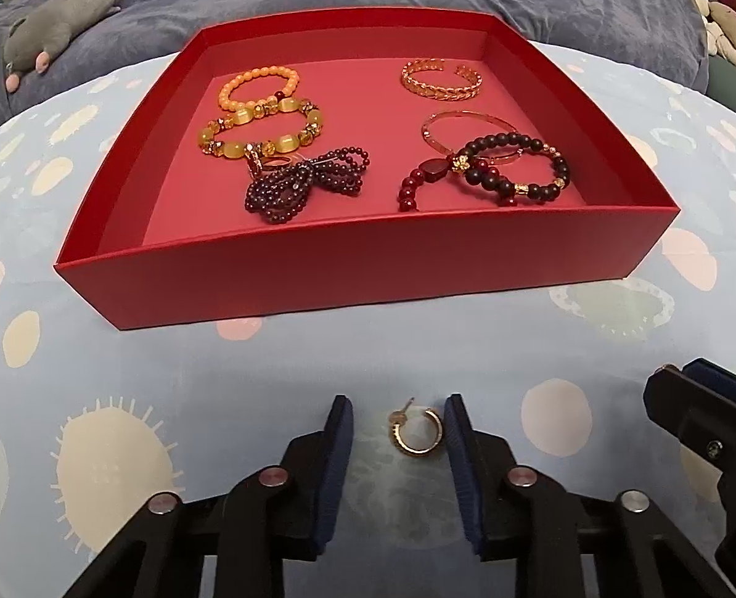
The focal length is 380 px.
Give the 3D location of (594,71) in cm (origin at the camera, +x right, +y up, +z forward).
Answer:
(23.4, 24.5, 29.5)

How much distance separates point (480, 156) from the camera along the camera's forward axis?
19.2 cm

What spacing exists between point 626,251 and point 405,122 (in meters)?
0.148

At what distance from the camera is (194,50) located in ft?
0.703

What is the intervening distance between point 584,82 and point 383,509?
1.233 feet

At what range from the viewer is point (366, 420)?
0.406 feet

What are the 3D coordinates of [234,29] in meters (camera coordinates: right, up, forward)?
(-0.109, 0.210, 0.229)

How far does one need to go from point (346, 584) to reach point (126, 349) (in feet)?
0.410

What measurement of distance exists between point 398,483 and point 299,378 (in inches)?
1.96

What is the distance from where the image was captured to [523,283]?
145mm

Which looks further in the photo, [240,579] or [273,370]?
[273,370]

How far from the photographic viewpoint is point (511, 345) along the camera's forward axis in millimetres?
137

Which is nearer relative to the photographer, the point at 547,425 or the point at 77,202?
the point at 547,425

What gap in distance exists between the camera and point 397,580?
95mm

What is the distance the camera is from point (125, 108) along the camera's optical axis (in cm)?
25.6

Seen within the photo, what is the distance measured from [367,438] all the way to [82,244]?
0.427ft

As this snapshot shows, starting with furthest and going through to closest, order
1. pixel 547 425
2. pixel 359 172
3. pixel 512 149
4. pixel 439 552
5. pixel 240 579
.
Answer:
pixel 512 149, pixel 359 172, pixel 547 425, pixel 439 552, pixel 240 579

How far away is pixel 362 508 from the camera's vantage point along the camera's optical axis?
0.356 ft

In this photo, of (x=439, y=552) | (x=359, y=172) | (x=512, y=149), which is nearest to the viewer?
(x=439, y=552)

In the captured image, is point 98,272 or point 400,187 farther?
point 400,187

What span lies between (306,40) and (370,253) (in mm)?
237

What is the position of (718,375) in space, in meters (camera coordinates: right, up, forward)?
(0.118, -0.026, 0.086)

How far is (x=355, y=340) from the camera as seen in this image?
0.457ft
